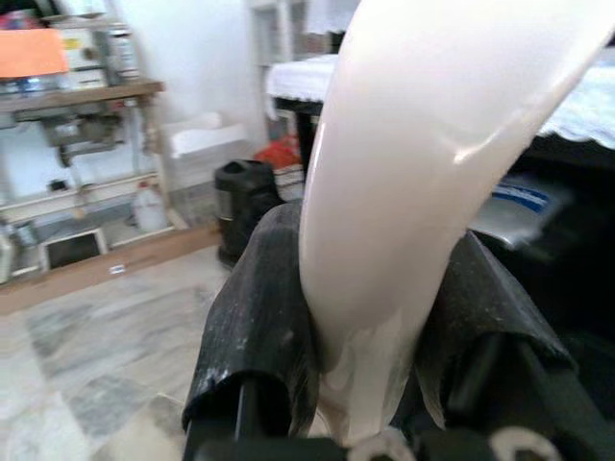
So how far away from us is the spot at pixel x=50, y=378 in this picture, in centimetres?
Looks like 111.3 cm.
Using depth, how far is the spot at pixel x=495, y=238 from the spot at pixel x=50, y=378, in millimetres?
Straight line: 1233 mm.
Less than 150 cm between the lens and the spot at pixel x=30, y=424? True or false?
True.
